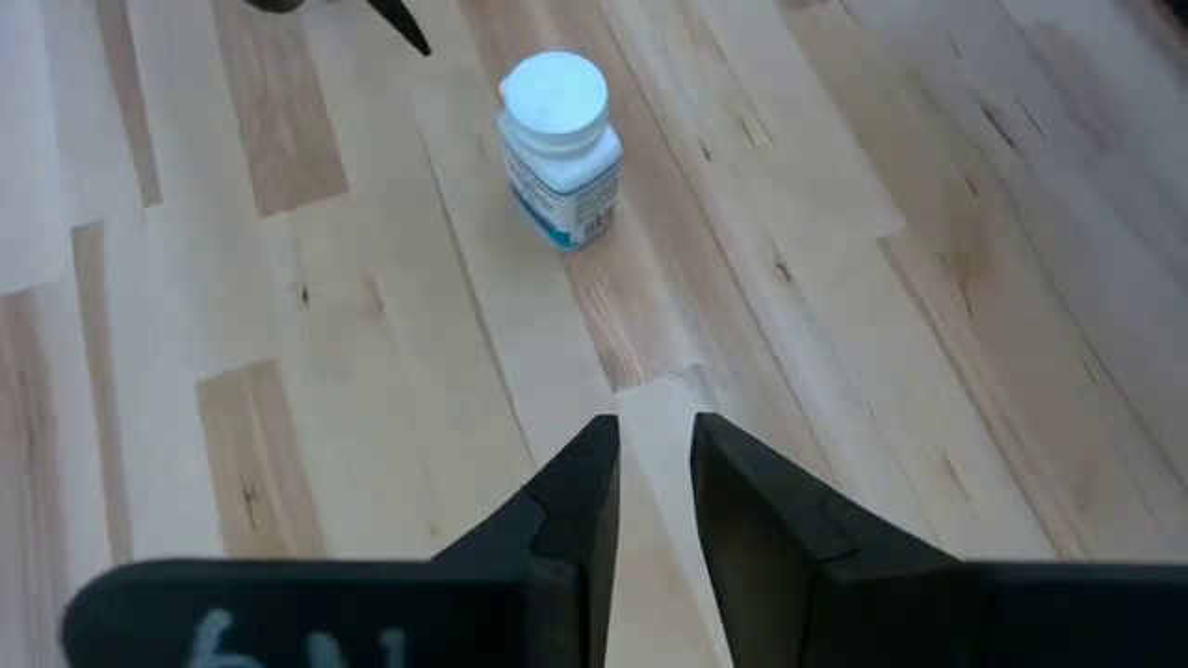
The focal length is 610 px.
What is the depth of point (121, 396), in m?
0.270
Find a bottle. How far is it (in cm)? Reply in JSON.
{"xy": [555, 147], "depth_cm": 23.2}
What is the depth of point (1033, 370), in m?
0.285
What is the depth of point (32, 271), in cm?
28.8
